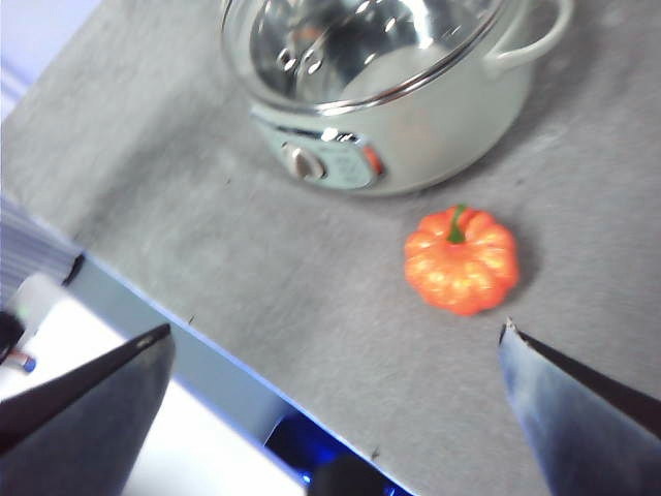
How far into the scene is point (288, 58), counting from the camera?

Depth: 18.3 inches.

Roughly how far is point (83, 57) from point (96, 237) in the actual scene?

That's roughly 14.3 inches.

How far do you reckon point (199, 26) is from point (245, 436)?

I get 21.9 inches.

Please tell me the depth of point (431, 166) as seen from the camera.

It's 14.5 inches away.

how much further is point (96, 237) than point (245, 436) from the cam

By about 6.8 inches.

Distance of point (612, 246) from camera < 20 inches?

Yes.

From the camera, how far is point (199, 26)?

Depth: 26.0 inches.

